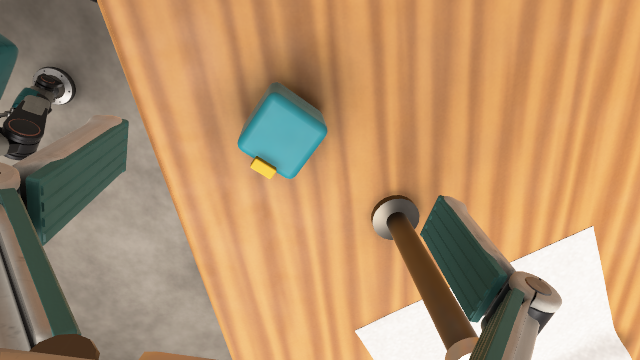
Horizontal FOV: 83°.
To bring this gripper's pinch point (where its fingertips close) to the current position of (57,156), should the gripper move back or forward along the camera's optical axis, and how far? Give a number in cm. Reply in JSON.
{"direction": "back", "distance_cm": 5.8}

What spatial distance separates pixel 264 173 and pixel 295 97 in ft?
0.164

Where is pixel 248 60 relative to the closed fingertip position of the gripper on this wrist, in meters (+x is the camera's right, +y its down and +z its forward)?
(-0.029, -0.074, 0.051)

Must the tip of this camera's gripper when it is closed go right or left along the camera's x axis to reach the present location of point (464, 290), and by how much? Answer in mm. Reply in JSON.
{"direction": "right", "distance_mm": 72}

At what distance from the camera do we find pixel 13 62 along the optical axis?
55.9 centimetres

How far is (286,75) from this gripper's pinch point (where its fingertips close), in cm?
8.7

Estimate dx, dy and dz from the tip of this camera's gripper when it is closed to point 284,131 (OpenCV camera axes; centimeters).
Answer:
(-0.5, -2.8, 3.0)

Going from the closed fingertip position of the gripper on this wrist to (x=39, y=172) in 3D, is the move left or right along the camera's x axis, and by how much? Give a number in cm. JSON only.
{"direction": "left", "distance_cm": 6.7}

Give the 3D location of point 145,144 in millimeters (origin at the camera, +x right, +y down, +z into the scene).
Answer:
(-504, -102, 1049)

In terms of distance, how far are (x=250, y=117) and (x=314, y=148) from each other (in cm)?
4.4

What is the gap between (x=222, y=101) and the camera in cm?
23.1

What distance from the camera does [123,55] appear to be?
0.216 meters

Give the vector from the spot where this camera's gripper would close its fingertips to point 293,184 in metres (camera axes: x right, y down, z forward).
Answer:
(-0.004, 0.002, 0.088)

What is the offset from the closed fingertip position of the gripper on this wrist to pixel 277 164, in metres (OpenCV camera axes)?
(-0.010, -0.010, 0.038)

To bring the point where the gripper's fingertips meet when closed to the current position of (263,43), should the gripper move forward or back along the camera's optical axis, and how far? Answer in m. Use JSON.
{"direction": "forward", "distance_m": 0.047}

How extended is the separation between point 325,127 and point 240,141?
4.8cm

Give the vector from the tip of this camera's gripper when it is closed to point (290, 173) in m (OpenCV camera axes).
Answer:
(-0.003, -0.005, 0.041)

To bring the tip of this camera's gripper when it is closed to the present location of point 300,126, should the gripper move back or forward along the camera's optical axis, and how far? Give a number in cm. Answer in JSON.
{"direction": "forward", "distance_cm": 3.0}

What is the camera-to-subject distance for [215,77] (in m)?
0.225

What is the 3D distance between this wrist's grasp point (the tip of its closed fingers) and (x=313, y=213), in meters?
0.103
